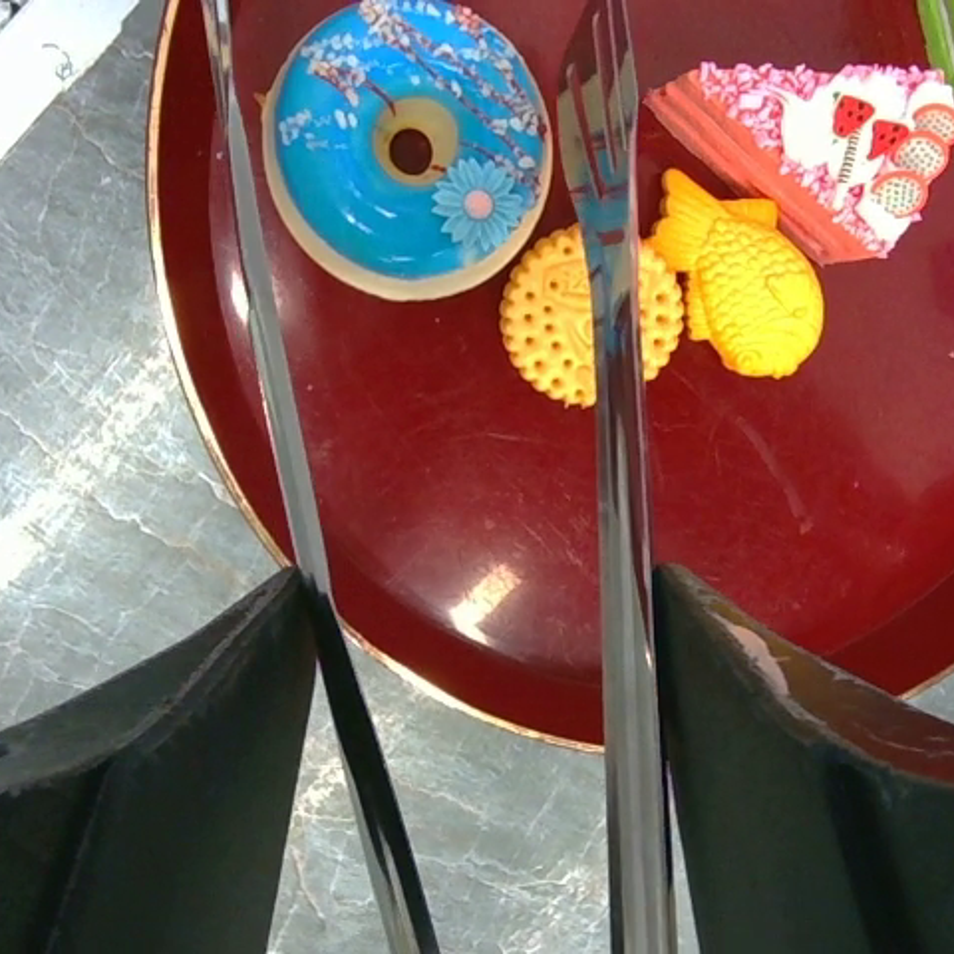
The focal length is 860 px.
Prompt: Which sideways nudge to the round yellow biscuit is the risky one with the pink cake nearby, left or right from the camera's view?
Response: right

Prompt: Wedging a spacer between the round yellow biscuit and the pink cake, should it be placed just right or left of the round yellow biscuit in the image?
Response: right

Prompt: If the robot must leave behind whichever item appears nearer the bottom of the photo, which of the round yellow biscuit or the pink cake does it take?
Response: the pink cake

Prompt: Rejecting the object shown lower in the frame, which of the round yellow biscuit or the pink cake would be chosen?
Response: the pink cake

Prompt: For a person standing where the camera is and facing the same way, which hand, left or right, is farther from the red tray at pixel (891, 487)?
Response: left

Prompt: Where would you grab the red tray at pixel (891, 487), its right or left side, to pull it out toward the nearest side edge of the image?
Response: right

